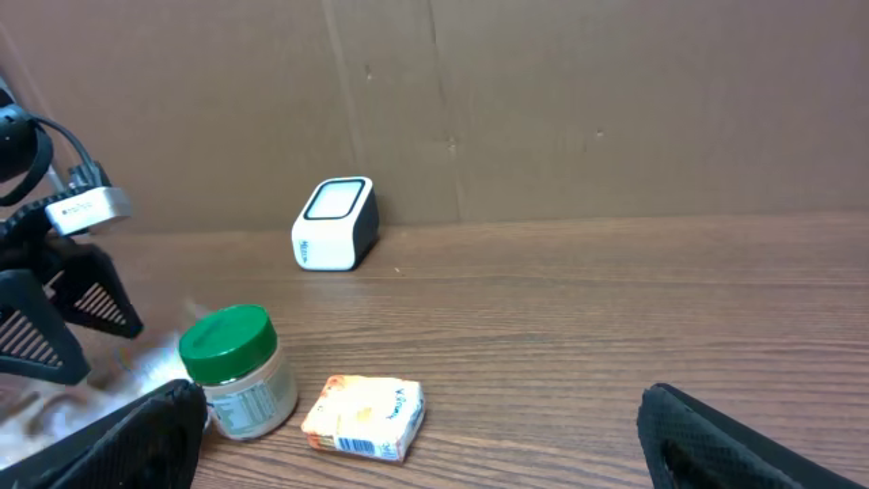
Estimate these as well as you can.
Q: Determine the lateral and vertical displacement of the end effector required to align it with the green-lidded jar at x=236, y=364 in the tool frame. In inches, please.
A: Shift 5.4 in to the left and 5.3 in down.
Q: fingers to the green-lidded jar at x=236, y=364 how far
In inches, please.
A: That's about 10.2 in.
